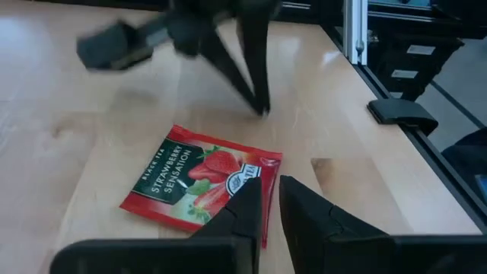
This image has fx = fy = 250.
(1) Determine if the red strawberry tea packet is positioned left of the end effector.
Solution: yes
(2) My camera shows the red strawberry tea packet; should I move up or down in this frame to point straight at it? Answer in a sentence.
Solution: It has to go down to point at the red strawberry tea packet.
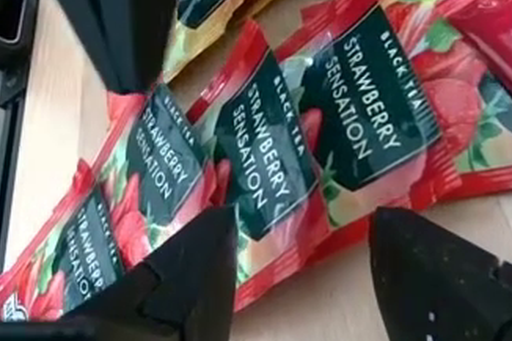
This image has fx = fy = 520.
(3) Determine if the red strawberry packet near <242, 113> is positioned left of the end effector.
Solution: yes
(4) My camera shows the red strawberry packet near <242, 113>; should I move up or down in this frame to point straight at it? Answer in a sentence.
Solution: It has to go up to point at the red strawberry packet near <242, 113>.
